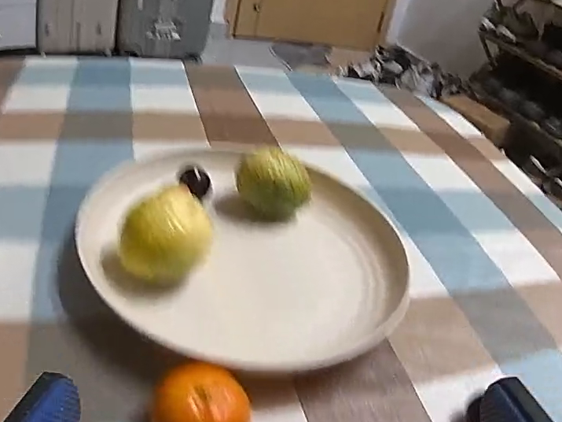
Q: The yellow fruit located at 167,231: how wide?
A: About 5.3 cm
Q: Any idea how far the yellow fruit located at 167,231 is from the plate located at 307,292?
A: About 9.4 cm
